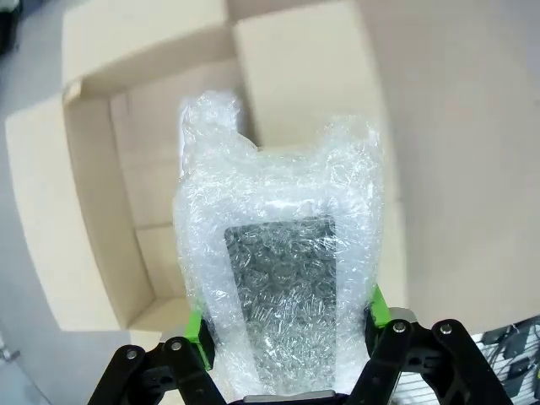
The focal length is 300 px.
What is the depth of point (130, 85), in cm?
39.2
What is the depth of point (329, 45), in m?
0.258
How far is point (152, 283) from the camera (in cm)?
47.5
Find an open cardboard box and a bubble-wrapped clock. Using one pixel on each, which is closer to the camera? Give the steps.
Open cardboard box: pixel (94, 229), depth ≈ 36.6 cm
Bubble-wrapped clock: pixel (283, 278), depth ≈ 11.5 cm
Compare the depths: 11.5 < 36.6
Closer: bubble-wrapped clock
